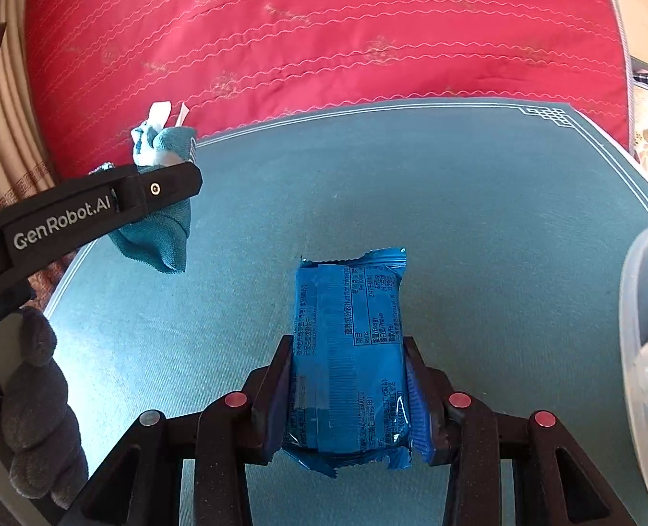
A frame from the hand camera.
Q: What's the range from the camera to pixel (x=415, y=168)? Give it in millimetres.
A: 259 mm or so.
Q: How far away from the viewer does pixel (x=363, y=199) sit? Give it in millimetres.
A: It's about 243 mm away.
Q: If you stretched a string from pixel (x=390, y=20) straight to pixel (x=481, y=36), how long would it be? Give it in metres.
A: Just about 0.175 m.
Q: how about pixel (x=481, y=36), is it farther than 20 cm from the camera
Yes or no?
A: yes
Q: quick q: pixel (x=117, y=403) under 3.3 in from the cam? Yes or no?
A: no
